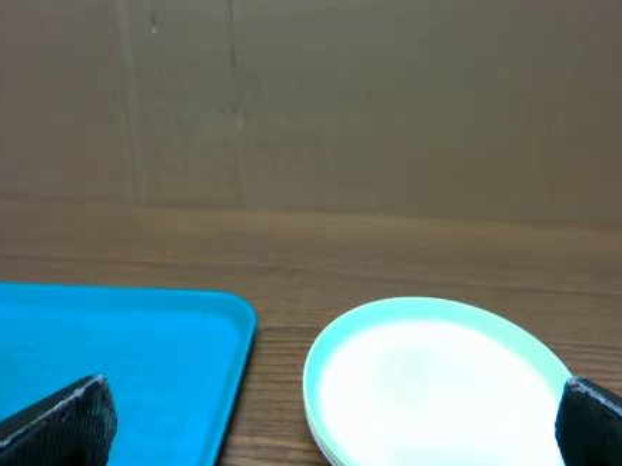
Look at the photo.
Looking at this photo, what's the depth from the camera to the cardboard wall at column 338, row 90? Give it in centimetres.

Approximately 57.0 centimetres

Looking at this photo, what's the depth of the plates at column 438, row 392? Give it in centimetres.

Approximately 32.0 centimetres

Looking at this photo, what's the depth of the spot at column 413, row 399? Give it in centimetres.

Approximately 31.6 centimetres

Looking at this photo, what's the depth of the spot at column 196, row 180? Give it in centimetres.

Approximately 64.7 centimetres

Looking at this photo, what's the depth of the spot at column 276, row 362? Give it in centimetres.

Approximately 36.2 centimetres

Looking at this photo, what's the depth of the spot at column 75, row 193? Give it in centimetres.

Approximately 68.3 centimetres

